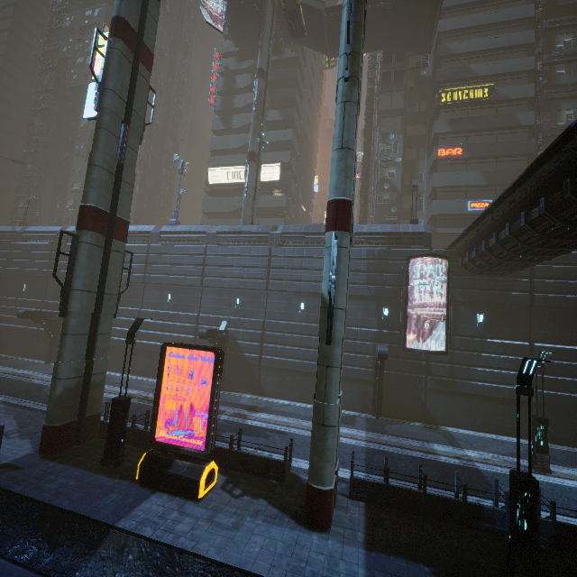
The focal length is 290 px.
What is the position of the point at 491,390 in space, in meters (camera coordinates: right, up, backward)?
(13.03, -6.56, -18.48)

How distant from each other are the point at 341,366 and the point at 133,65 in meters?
16.8

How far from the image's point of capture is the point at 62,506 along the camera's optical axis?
866 centimetres

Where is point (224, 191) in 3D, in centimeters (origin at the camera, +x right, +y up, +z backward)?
(-867, 1323, -3938)

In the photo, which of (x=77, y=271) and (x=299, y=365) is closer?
(x=77, y=271)

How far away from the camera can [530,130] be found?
31188mm

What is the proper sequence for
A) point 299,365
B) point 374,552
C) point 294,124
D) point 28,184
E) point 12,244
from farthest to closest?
1. point 28,184
2. point 294,124
3. point 12,244
4. point 299,365
5. point 374,552

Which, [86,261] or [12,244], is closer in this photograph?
[86,261]

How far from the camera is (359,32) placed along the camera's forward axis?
1024 centimetres

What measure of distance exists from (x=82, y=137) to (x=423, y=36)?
180ft

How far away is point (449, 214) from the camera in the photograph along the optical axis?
29.5 meters

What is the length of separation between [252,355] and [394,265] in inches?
503

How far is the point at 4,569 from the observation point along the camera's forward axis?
689cm

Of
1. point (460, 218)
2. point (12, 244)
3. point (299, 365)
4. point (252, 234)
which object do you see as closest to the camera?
point (299, 365)

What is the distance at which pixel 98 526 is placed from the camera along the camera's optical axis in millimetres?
8156

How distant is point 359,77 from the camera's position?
10328 millimetres

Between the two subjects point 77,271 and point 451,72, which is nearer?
point 77,271

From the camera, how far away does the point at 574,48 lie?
31078mm

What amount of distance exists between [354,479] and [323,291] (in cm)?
687

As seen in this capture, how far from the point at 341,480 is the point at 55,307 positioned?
103ft

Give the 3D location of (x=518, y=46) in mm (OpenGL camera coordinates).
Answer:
(23903, 25119, -29938)

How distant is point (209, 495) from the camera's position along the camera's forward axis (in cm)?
976

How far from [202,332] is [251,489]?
11805mm
